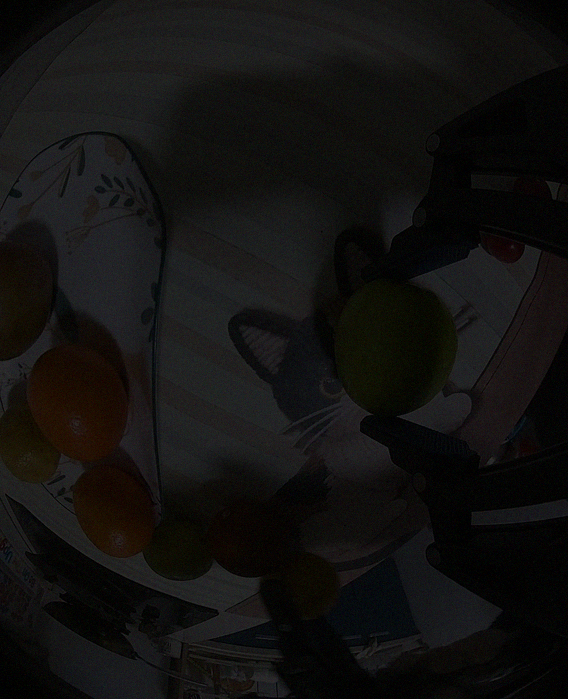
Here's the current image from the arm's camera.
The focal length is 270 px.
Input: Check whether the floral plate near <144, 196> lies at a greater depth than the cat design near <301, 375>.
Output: No
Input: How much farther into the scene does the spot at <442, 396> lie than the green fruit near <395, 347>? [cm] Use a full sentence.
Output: From the viewpoint, the spot at <442, 396> is farther than the green fruit near <395, 347> by approximately 6.2 centimeters.
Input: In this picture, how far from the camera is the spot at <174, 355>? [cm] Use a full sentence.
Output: The range from the camera to the spot at <174, 355> is 13.4 centimeters.
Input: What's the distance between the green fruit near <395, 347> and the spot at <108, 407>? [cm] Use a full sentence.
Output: The 3D distance between the green fruit near <395, 347> and the spot at <108, 407> comes to 12.3 centimeters.
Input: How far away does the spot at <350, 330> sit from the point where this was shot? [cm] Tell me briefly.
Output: The spot at <350, 330> sits 9.8 centimeters from the camera.
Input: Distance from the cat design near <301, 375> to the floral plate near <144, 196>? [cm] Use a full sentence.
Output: As the crow flies, the floral plate near <144, 196> to the cat design near <301, 375> is 11.5 centimeters.
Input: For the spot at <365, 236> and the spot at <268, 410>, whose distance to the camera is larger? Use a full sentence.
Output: Of the spot at <365, 236> and the spot at <268, 410>, the more distant from the viewpoint is the spot at <268, 410>.
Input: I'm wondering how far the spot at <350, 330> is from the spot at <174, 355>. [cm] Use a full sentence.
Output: The 3D distance between the spot at <174, 355> and the spot at <350, 330> comes to 9.2 centimeters.
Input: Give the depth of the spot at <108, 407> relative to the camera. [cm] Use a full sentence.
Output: The image puts the spot at <108, 407> at a depth of 10.0 centimeters.
